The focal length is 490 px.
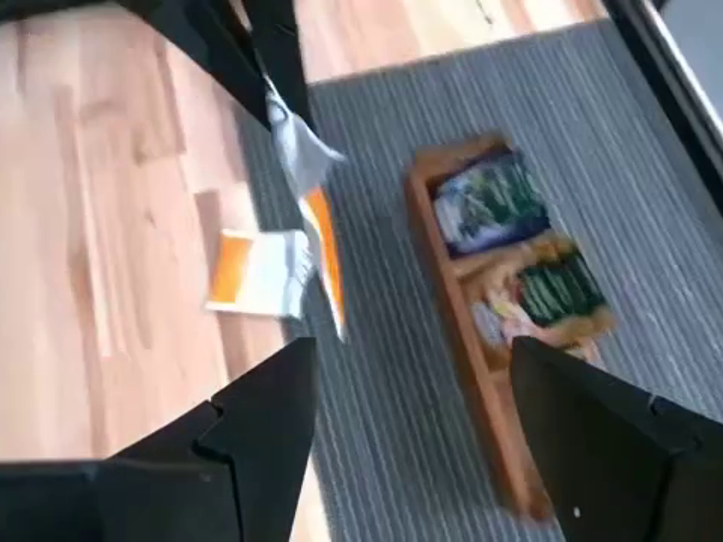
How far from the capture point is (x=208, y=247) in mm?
383

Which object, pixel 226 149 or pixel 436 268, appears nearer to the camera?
pixel 436 268

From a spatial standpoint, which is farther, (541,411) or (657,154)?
(657,154)

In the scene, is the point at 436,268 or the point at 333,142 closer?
the point at 436,268

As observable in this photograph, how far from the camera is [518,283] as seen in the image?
32.0 cm

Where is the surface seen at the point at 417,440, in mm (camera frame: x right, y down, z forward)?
(39, 117, 335)

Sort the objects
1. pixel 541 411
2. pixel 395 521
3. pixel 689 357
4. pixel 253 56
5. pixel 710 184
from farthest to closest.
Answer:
pixel 710 184 > pixel 689 357 > pixel 395 521 > pixel 253 56 > pixel 541 411

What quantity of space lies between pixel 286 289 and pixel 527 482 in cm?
20.8

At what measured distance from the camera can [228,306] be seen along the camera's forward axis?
36.5 centimetres

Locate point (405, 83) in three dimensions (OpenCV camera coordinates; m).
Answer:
(0.039, -0.165, 0.428)

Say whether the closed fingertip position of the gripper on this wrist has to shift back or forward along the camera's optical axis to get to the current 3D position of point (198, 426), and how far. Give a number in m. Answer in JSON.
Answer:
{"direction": "back", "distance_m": 0.043}

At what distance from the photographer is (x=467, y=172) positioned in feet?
1.137

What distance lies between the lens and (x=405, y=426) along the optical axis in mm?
338

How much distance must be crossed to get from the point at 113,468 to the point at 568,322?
304 mm

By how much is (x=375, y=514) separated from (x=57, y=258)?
0.307 meters

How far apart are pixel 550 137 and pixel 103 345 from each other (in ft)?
1.282

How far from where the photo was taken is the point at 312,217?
130 millimetres

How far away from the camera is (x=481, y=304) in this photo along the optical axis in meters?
0.337

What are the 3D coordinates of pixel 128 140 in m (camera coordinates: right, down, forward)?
(-0.197, -0.110, 0.416)

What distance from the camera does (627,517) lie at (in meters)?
0.065

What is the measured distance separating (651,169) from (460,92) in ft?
0.565

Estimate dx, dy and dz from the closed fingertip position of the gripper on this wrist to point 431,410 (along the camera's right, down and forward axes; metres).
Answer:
(0.036, 0.079, 0.233)

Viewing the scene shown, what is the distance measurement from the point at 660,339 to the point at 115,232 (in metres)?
0.425

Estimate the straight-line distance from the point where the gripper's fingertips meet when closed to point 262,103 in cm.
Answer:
8.7

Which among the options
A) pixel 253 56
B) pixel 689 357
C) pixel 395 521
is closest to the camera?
pixel 253 56

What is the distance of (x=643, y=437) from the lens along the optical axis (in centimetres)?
6.1

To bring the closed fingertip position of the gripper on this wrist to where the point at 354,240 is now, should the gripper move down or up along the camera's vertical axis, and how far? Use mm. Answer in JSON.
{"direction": "up", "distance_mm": 43}
